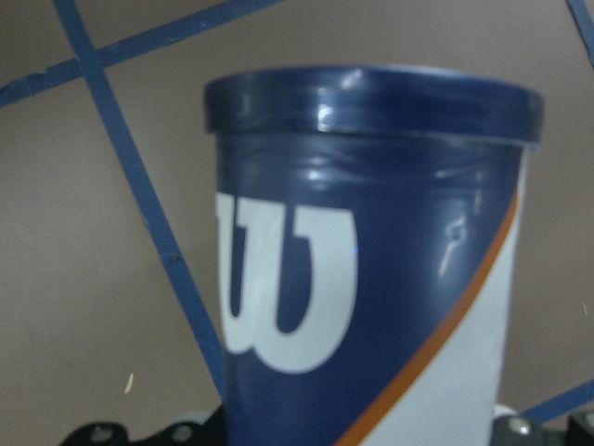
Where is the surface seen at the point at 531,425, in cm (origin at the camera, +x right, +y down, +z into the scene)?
(5.9, 5.1, 10.8)

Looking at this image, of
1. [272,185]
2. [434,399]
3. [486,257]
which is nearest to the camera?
[434,399]

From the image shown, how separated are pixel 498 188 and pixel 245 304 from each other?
0.396 feet

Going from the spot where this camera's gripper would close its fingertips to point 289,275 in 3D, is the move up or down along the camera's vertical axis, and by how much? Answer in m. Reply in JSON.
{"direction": "up", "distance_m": 0.042}

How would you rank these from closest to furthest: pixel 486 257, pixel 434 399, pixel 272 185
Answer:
pixel 434 399 → pixel 272 185 → pixel 486 257

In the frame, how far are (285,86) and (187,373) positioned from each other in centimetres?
13.6

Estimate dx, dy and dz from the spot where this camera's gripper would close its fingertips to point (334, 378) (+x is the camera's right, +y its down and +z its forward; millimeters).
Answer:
(-2, -15, -41)

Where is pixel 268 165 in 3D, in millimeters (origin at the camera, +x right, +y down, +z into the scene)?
(-10, -20, 146)

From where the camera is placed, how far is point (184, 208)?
0.204 meters

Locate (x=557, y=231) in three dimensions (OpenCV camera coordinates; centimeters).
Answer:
(13.0, 0.4, 21.5)

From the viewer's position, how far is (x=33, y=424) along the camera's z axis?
197 millimetres

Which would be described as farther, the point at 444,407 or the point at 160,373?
the point at 160,373

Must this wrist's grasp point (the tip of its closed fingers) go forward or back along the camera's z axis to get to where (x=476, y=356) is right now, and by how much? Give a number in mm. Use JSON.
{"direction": "forward", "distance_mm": 29}

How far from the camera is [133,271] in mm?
202

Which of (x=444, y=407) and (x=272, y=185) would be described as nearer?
(x=444, y=407)

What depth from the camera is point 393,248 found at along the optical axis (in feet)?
0.410

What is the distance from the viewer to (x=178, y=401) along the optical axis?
202 mm

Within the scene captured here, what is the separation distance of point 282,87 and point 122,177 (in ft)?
0.304

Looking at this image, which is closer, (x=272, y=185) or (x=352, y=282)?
(x=352, y=282)

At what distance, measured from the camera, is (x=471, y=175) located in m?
0.145

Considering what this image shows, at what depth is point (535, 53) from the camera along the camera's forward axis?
0.217 metres

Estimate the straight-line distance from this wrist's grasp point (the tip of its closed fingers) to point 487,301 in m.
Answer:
0.086

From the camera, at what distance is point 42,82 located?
0.661ft

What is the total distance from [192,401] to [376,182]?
142 millimetres

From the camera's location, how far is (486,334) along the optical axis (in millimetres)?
197

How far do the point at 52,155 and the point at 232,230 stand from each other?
0.322 ft
